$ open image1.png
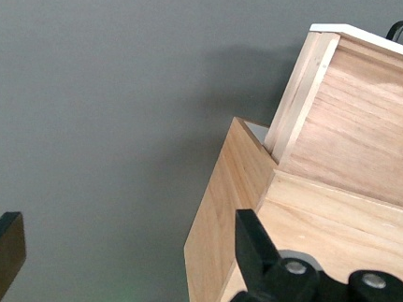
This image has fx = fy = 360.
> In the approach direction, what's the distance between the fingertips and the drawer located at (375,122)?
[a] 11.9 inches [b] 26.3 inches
a
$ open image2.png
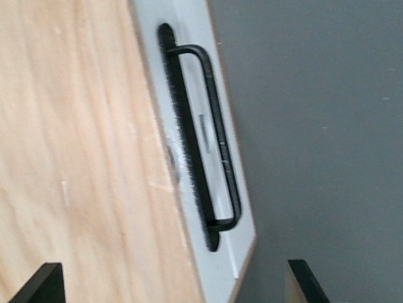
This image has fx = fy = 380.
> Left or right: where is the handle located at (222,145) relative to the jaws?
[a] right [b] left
a
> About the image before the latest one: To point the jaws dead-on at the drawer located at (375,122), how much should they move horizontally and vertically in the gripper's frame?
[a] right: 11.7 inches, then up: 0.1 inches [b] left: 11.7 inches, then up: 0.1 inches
a
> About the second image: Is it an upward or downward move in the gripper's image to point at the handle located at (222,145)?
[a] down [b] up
b
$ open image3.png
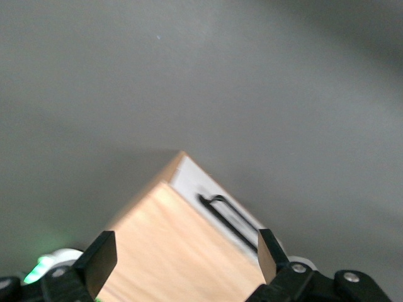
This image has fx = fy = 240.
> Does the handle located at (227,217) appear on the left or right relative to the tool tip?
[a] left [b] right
b
